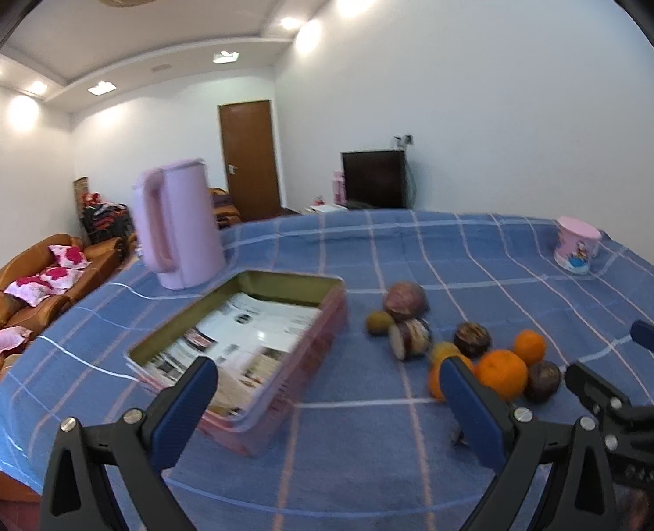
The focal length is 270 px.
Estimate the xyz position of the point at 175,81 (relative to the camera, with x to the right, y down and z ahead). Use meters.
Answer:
(-2.376, -2.963, 2.994)

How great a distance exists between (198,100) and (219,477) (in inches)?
182.32

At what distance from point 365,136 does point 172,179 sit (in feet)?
6.679

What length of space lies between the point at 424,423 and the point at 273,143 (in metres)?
4.560

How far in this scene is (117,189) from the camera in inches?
122.12

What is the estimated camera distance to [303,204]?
3.693 meters

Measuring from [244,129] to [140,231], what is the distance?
4.214m

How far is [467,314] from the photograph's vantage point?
280 mm

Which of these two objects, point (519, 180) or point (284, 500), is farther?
point (519, 180)

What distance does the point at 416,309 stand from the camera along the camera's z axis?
25.7 centimetres

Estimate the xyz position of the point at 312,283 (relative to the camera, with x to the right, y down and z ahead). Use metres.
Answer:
(-0.016, 0.020, 0.308)

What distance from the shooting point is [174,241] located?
1.257 feet

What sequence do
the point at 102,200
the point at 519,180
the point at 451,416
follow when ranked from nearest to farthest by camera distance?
1. the point at 451,416
2. the point at 519,180
3. the point at 102,200

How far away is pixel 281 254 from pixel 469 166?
1.287 metres

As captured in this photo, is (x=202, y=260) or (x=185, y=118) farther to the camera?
(x=185, y=118)

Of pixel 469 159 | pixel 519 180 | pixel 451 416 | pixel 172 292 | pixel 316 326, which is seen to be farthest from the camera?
pixel 469 159

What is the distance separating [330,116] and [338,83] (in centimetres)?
40.0

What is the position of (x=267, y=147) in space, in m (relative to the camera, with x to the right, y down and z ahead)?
(-0.968, -1.950, 4.055)

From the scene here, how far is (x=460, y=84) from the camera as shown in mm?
1109

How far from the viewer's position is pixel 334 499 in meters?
0.115

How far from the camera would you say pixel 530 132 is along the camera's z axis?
86.5 centimetres

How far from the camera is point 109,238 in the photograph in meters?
2.833

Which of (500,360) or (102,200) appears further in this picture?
(102,200)
